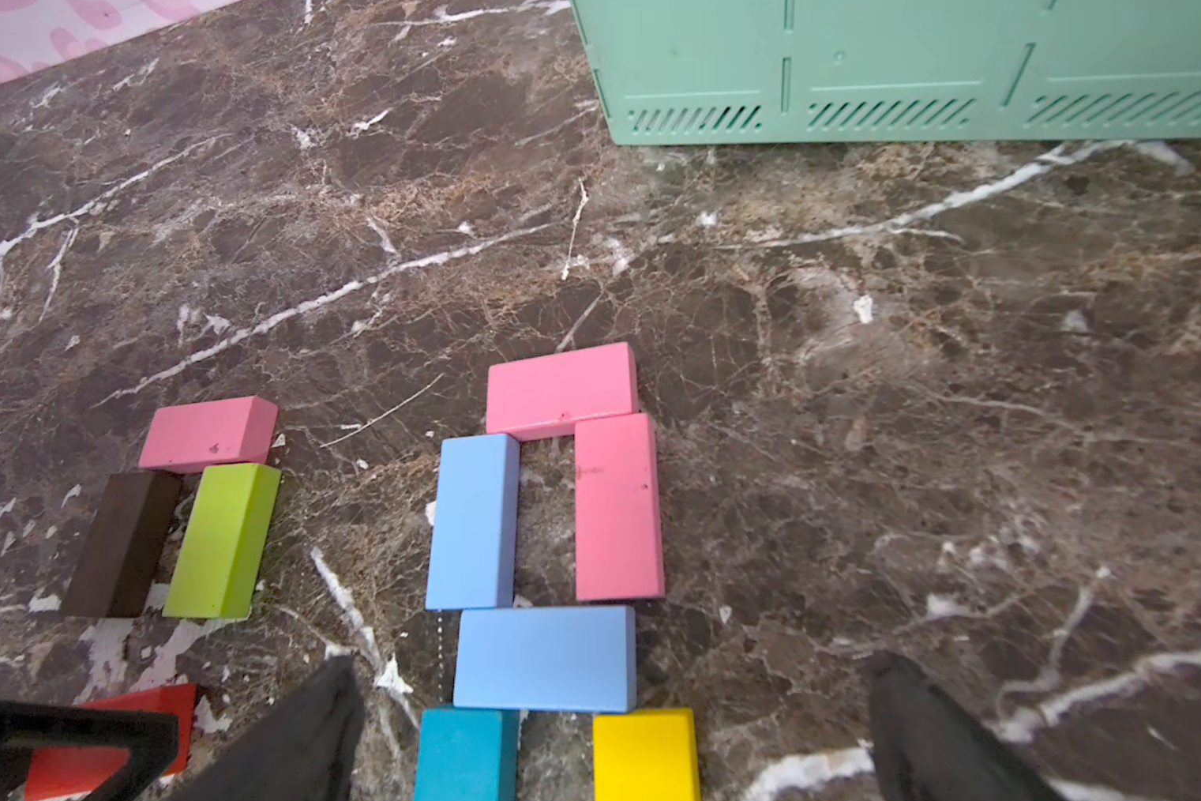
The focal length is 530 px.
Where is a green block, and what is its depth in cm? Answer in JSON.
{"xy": [234, 496], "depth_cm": 23.4}
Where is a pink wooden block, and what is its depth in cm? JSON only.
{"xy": [224, 430], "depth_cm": 24.8}
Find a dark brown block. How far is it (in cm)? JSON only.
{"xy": [119, 562], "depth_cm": 23.7}
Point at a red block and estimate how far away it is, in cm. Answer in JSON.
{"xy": [66, 769], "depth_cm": 20.8}
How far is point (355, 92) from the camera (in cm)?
34.5
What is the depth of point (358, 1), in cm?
38.5
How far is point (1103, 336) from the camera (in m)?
0.18
